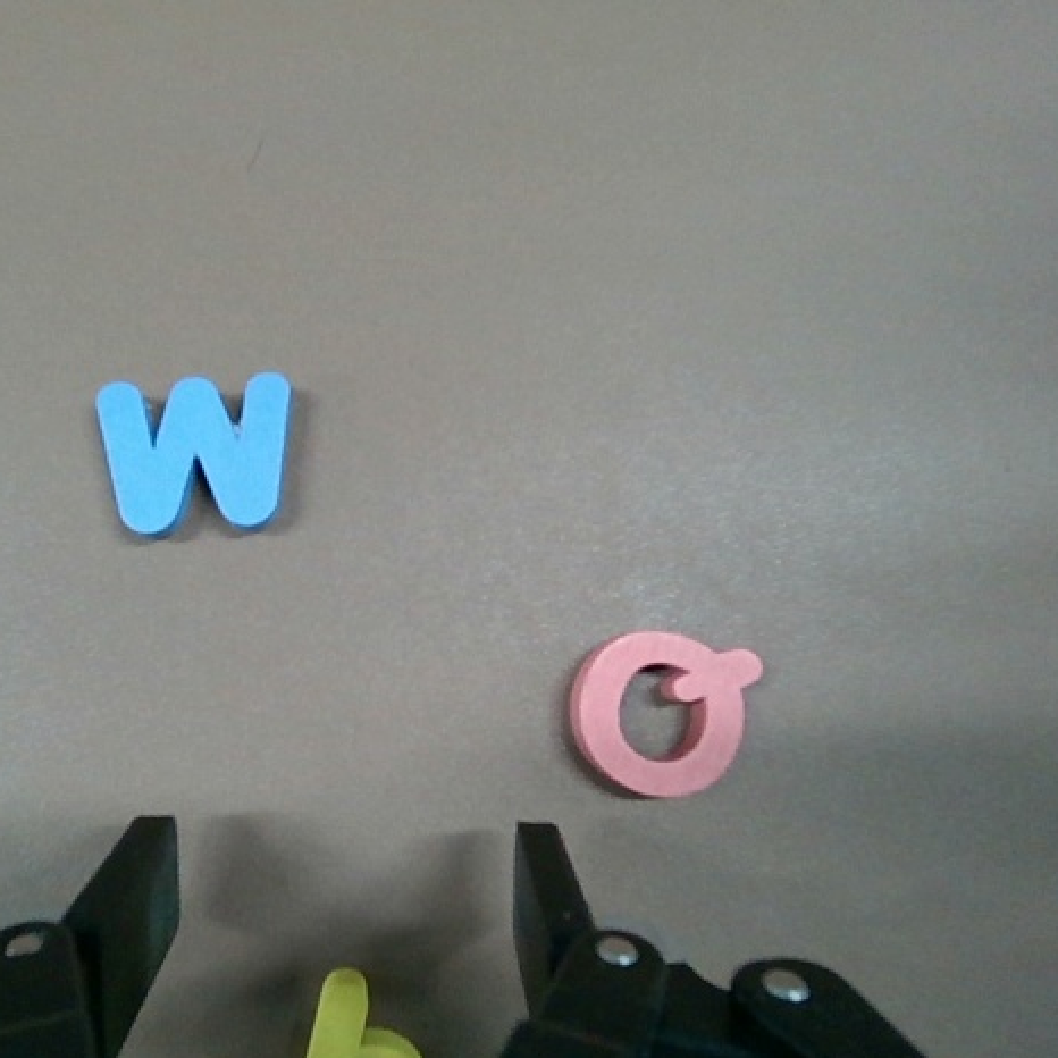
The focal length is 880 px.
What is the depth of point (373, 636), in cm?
17.8
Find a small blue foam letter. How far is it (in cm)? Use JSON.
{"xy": [153, 459], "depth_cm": 17.4}
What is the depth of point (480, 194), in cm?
19.8
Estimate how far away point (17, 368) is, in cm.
18.4
